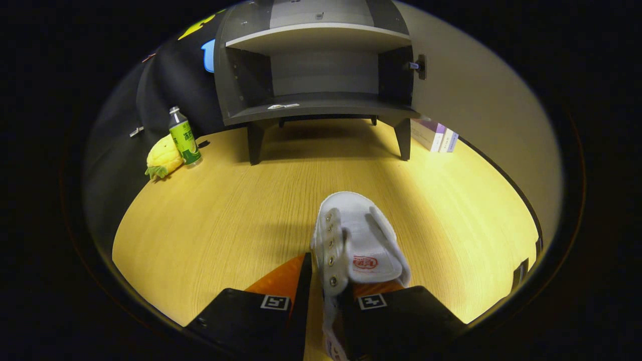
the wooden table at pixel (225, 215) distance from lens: 20.9 cm
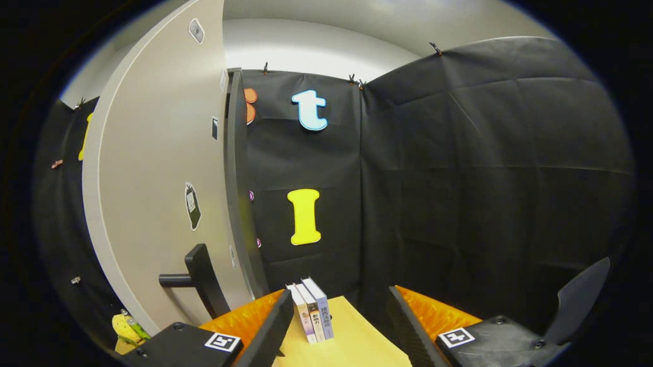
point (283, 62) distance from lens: 95.6 cm
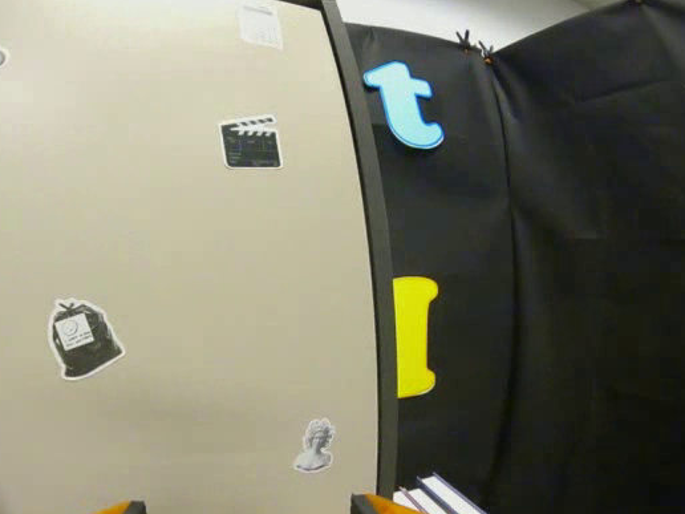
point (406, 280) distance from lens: 93.1 cm
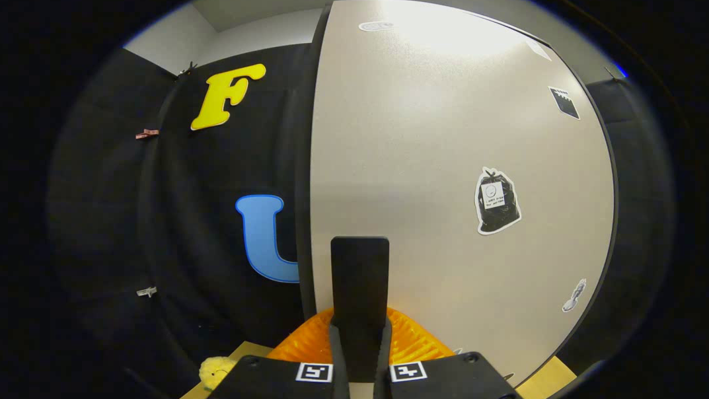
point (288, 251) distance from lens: 57.9 cm
